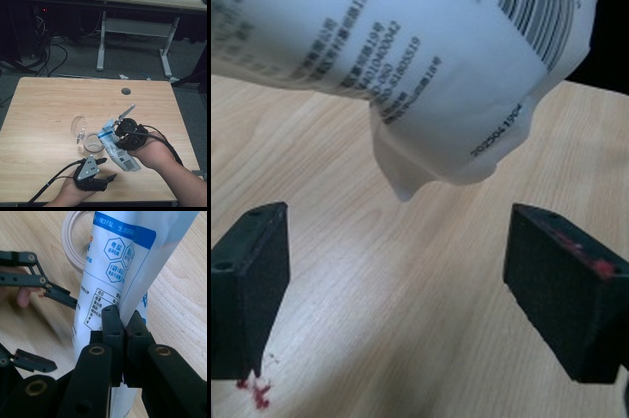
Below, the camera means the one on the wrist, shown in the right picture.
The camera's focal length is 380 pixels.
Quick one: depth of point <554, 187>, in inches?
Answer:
10.0 inches
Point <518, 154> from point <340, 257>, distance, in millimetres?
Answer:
158 millimetres
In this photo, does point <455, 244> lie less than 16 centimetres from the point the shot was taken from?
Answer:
no
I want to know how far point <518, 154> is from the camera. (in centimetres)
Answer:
28.0 centimetres
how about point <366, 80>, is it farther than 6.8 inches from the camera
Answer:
no
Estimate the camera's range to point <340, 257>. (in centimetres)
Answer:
18.1 centimetres
